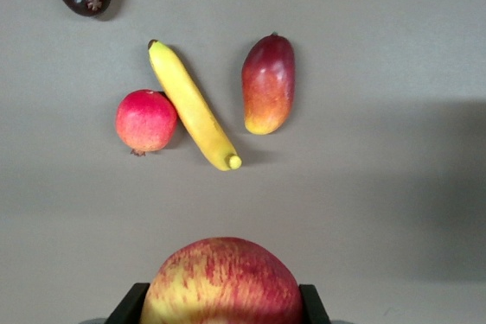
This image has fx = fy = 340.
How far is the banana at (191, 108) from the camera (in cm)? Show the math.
Real size ≈ 18.7 cm
Endpoints: (150, 40), (229, 169)
Apparent size = √((229 − 150)² + (169 − 40)²) = 151 px
Distance = focal length × real size ÷ apparent size = 340 × 18.7 ÷ 151 = 42.1 cm
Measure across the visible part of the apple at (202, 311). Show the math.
Real size ≈ 6.5 cm
Endpoints: (142, 311), (302, 311)
Apparent size = 302 − 142 = 160 px
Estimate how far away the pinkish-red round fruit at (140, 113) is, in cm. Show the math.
Real size ≈ 7.5 cm
Endpoints: (127, 96), (164, 145)
Apparent size = √((164 − 127)² + (145 − 96)²) = 61 px
Distance = focal length × real size ÷ apparent size = 340 × 7.5 ÷ 61 = 41.8 cm
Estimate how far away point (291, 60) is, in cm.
40.3
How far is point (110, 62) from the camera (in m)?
0.457
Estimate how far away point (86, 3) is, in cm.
39.7
